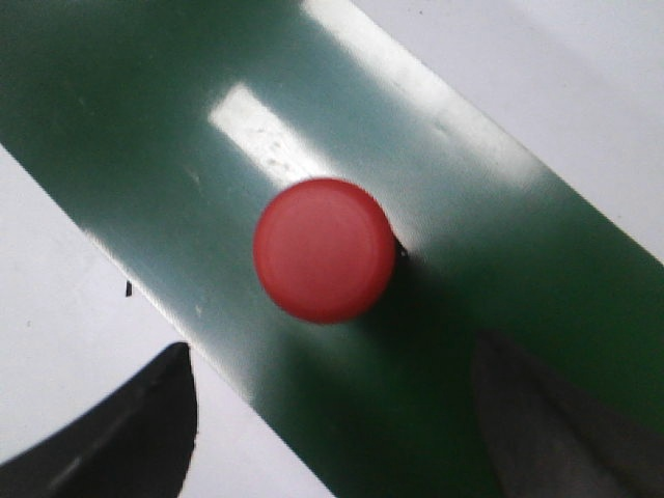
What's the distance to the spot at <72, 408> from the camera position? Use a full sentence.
In camera coordinates, the spot at <72, 408> has a depth of 29.1 cm.

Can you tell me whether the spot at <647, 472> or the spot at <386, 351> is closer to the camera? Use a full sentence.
Comparing the spot at <647, 472> with the spot at <386, 351>, the nearer to the camera is the spot at <647, 472>.

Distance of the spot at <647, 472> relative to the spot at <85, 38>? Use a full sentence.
The direct distance between the spot at <85, 38> and the spot at <647, 472> works out to 25.1 cm.

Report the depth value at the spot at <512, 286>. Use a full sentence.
Along the camera's viewing axis, the spot at <512, 286> is 19.4 cm out.

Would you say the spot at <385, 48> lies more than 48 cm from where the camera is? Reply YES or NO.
NO

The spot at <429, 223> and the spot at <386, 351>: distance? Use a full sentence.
The actual distance between the spot at <429, 223> and the spot at <386, 351> is close to 5.3 cm.

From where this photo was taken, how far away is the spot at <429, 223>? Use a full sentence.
The distance between the camera and the spot at <429, 223> comes out to 20.0 cm.

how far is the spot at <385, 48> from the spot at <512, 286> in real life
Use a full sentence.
Taking depth into account, the spot at <512, 286> and the spot at <385, 48> are 10.6 cm apart.

